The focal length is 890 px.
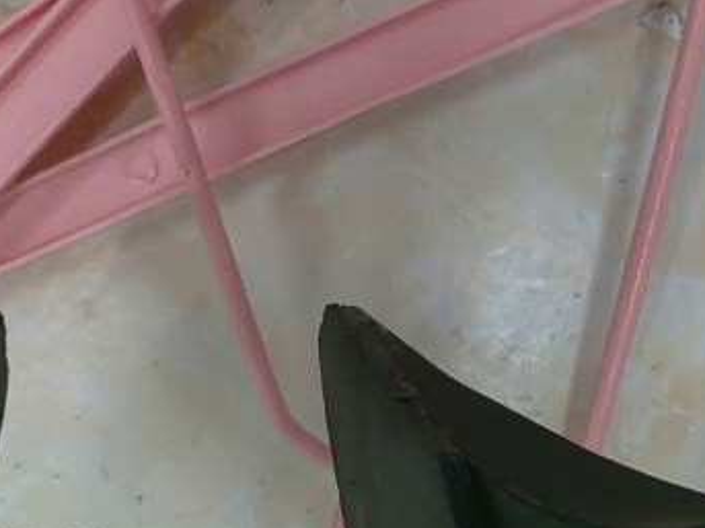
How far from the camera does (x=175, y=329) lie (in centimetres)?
18.7

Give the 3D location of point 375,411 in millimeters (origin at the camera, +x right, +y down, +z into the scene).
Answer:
(2, 18, 113)

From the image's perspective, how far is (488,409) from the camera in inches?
4.07

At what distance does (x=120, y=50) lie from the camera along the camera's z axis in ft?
0.508

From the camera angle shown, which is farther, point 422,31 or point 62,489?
point 62,489

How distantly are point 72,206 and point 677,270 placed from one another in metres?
0.118

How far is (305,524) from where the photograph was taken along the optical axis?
0.195 metres

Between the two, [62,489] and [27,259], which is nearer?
[27,259]

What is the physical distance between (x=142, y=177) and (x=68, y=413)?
58mm

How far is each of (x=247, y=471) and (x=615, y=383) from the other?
0.251 feet

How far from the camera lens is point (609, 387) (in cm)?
18.8

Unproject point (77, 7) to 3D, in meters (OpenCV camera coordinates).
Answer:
(-0.050, -0.047, 0.154)

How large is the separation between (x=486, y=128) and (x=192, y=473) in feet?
0.312

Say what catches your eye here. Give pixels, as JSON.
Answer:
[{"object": "thin pink wire hanger", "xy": [192, 169]}]

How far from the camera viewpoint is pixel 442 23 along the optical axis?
6.55 inches

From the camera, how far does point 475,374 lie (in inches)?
7.42

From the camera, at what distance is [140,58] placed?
0.559ft

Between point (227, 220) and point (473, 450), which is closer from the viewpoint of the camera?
point (473, 450)
